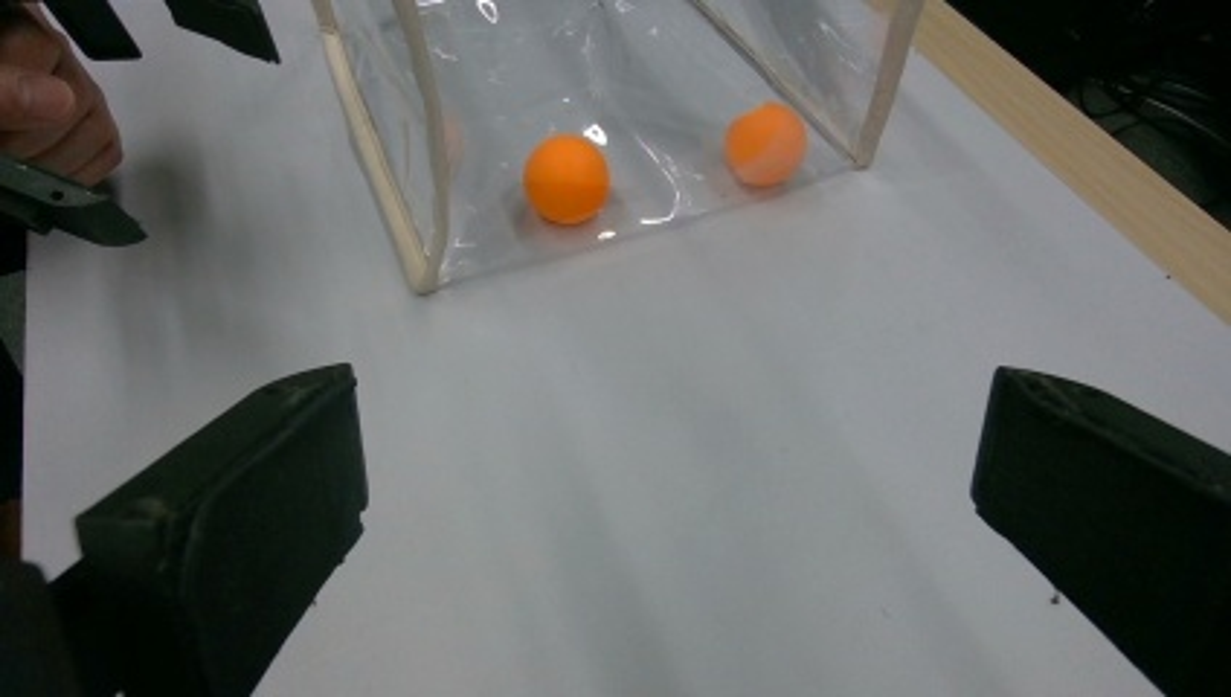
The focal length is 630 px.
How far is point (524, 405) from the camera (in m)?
0.251
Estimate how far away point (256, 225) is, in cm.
29.0
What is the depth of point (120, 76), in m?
0.337
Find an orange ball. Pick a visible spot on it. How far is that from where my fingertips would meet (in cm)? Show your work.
Where the fingertips would meet: pixel (663, 395), depth ≈ 11.2 cm
Orange ball: pixel (567, 181), depth ≈ 28.6 cm
Ahead = object depth − fingertip depth = 28.6 − 11.2 = 17.4 cm
Right of the fingertips ≈ -3.0 cm
Down from the fingertips ≈ -8.4 cm
Distance = √(ahead² + right² + down²) = √(17.4² + (-3.0)² + (-8.4)²) = 19.6 cm
